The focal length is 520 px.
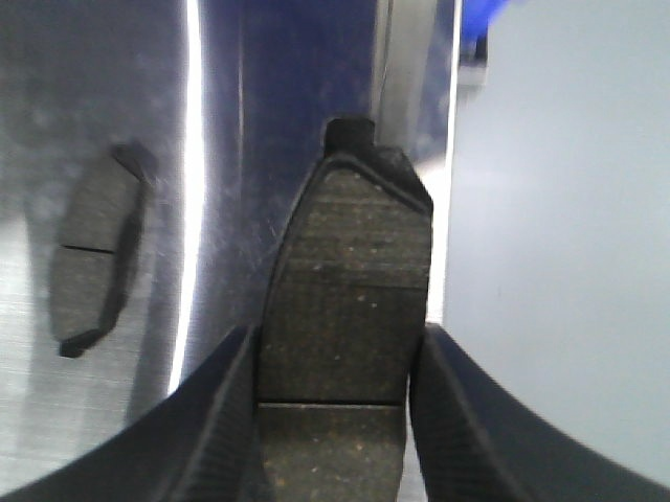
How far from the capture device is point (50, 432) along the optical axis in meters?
0.268

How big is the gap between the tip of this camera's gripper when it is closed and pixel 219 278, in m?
0.173

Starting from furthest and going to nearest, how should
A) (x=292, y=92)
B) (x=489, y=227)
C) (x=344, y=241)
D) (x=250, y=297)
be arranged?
(x=489, y=227) > (x=292, y=92) > (x=250, y=297) > (x=344, y=241)

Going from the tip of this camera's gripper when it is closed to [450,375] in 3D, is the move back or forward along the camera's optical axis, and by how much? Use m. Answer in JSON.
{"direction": "back", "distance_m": 0.027}

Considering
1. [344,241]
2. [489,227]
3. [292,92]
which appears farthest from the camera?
[489,227]

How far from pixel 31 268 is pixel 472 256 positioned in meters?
0.869

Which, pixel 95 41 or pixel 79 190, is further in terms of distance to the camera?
pixel 95 41

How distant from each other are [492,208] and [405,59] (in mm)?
899

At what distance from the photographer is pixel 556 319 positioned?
1039mm

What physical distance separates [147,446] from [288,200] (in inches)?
8.76

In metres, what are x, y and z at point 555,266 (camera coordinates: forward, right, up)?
(1.046, 0.431, -0.062)

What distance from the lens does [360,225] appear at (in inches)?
4.36

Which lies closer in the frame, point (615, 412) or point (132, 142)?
point (132, 142)

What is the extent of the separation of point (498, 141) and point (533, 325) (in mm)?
372

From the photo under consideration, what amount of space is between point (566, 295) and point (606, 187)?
0.234m

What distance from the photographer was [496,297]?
1042 millimetres

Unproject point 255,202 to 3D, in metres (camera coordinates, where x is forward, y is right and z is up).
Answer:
(0.289, -0.046, 0.018)

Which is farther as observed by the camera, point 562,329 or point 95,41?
point 562,329

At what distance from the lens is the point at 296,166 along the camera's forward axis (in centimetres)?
29.2

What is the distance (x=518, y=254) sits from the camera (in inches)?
41.45

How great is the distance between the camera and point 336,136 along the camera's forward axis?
12.1 centimetres

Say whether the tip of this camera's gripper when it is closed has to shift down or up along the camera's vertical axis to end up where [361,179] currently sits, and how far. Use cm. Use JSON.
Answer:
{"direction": "up", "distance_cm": 4.2}

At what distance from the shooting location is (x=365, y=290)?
110 millimetres

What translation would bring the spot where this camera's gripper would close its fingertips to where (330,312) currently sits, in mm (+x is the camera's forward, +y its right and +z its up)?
(-10, -2, 14)

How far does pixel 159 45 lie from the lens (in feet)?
1.001

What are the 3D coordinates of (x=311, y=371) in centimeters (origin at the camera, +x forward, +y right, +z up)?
(11.2, -0.6, -2.9)

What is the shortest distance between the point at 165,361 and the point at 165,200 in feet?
0.285
